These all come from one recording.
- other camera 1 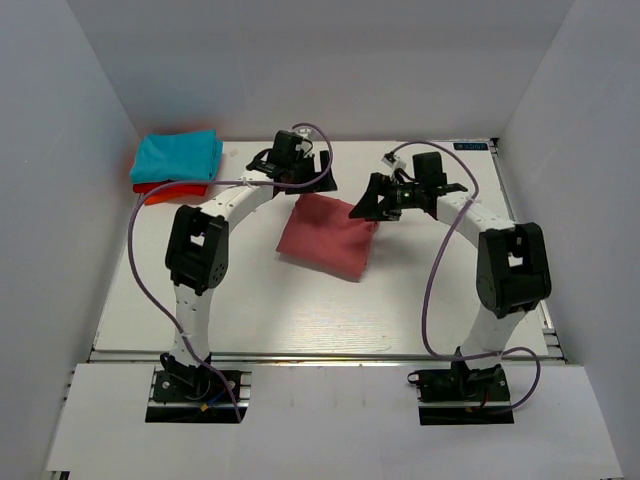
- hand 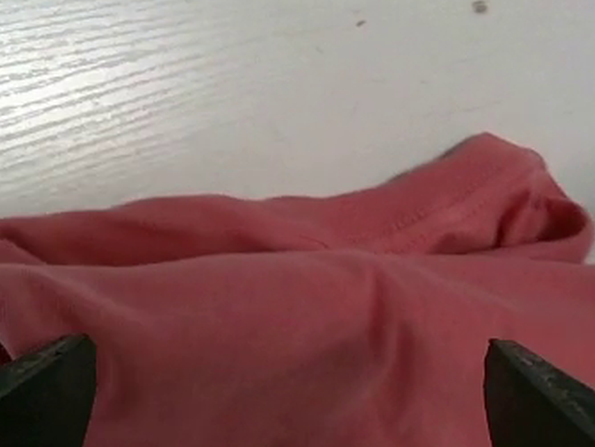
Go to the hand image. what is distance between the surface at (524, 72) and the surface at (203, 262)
about 176mm
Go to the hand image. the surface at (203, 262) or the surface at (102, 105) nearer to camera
the surface at (203, 262)
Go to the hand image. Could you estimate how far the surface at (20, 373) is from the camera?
about 119mm
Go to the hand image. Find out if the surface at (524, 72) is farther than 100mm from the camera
yes
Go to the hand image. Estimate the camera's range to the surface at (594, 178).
about 318mm
